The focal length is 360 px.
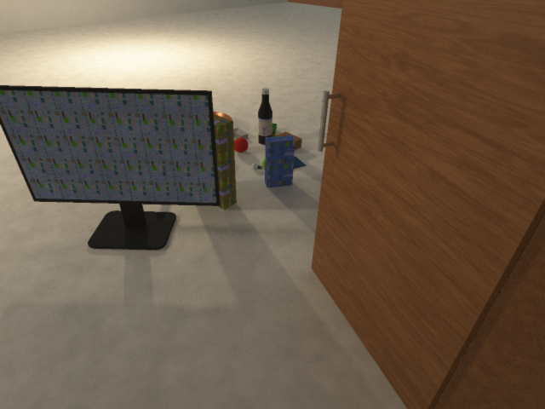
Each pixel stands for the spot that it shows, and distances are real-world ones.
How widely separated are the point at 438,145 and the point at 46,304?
2.923 ft

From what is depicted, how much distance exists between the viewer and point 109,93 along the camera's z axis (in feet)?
2.71

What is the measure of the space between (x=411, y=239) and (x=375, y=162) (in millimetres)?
141

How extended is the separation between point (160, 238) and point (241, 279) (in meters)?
0.28

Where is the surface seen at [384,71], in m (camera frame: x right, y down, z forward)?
(0.168, -0.199, 0.536)

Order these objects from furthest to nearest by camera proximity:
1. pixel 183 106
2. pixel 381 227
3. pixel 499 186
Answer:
pixel 183 106
pixel 381 227
pixel 499 186

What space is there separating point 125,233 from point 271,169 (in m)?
0.51

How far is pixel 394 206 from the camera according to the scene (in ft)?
1.90

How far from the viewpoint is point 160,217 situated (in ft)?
3.63

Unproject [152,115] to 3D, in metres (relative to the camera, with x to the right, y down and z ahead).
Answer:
(-0.288, -0.213, 0.857)

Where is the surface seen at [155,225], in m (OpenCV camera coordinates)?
(-0.351, 0.063, 1.074)

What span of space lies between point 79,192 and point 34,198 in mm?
135

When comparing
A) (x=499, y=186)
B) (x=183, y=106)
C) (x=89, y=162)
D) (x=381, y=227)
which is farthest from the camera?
(x=89, y=162)

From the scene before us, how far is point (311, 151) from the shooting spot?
1520mm

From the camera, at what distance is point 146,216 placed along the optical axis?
1107 mm

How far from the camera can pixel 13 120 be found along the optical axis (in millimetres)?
868

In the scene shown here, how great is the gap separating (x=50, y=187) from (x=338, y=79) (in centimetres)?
81.6

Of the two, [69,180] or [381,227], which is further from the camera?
[69,180]

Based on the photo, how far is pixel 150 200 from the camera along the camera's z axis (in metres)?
1.00

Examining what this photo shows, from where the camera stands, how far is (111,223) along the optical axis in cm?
107.6

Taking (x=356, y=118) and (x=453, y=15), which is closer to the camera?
(x=453, y=15)

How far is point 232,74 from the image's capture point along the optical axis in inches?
95.67
